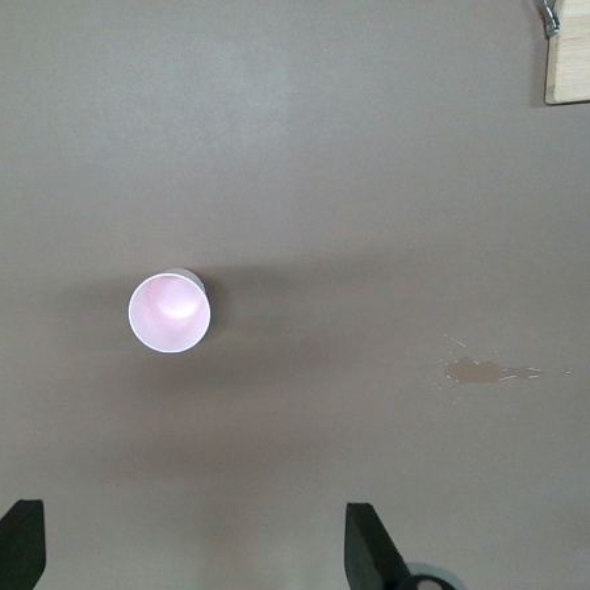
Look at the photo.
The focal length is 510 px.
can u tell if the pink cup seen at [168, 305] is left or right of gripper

left

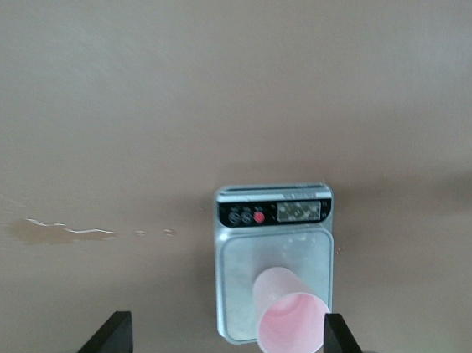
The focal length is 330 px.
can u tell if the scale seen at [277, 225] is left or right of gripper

right

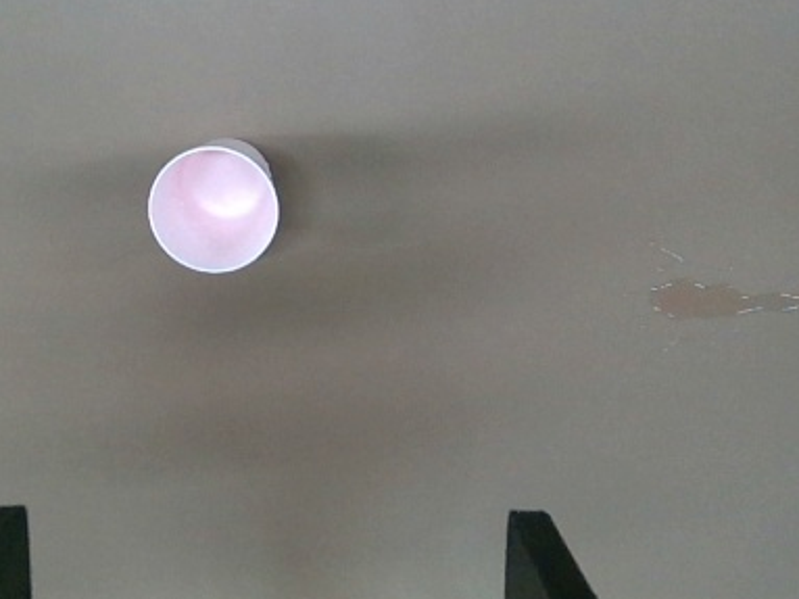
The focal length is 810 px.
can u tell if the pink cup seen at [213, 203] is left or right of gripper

left

